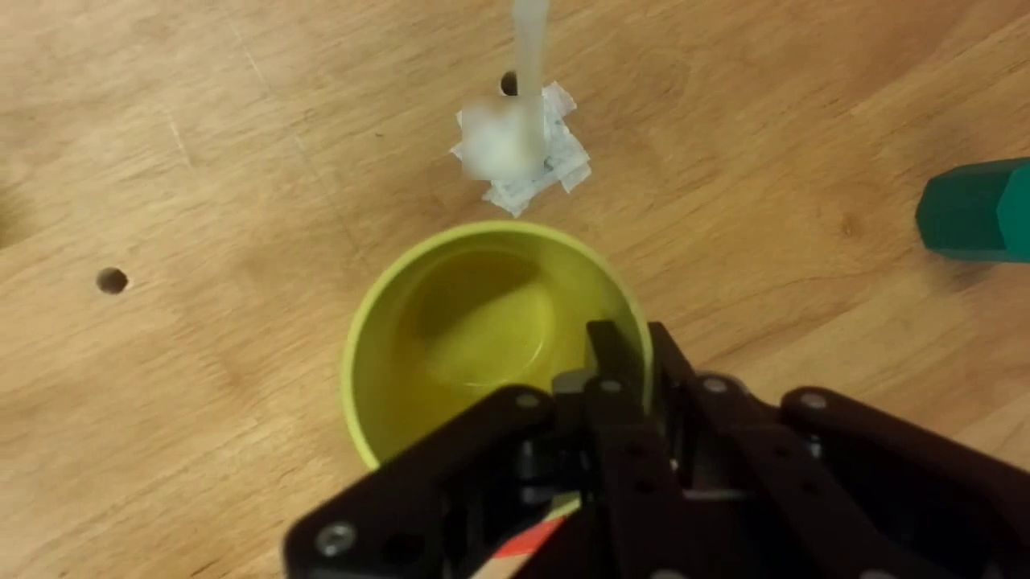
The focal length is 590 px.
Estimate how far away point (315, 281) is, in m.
0.219
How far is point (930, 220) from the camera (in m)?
0.243
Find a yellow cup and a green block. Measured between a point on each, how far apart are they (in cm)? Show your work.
Yellow cup: at (477, 310), depth: about 21.6 cm
Green block: at (974, 206), depth: about 22.2 cm
Difference in the image plane: about 19.1 cm
Depth difference = 22.2 - 21.6 = 0.6 cm
Total distance = sqrt(difference in the image plane^2 + depth difference^2) = sqrt(19.1^2 + 0.6^2) = 19.1 cm
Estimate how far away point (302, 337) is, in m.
0.220
